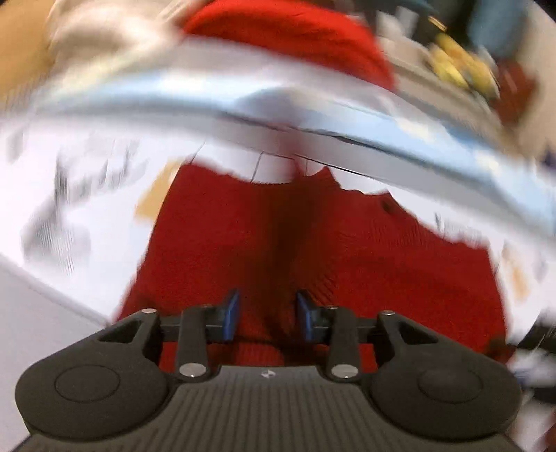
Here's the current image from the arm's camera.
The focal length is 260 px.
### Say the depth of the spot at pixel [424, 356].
The range from the camera to the spot at pixel [424, 356] is 6.0 cm.

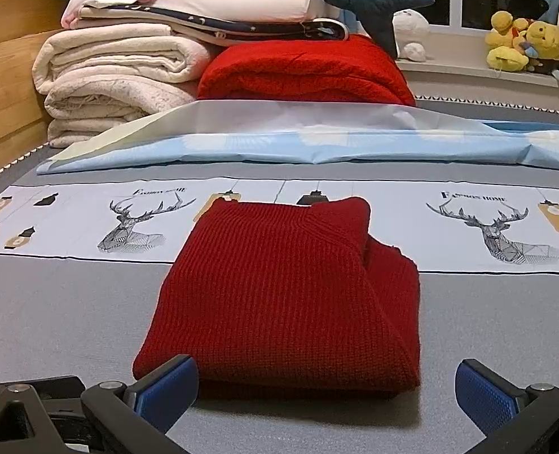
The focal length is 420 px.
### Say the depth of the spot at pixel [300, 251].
The range from the camera to the spot at pixel [300, 251] is 42.8 cm.

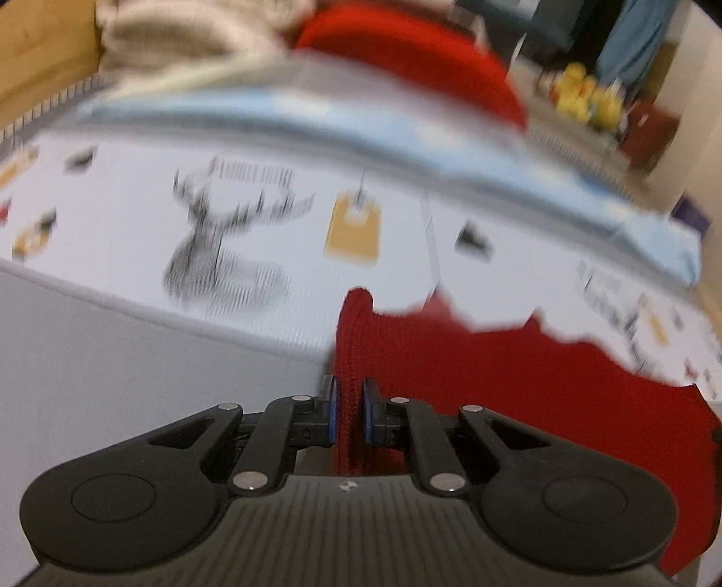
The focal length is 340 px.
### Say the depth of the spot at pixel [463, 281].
The range from the camera to the spot at pixel [463, 281] is 37.1 cm.

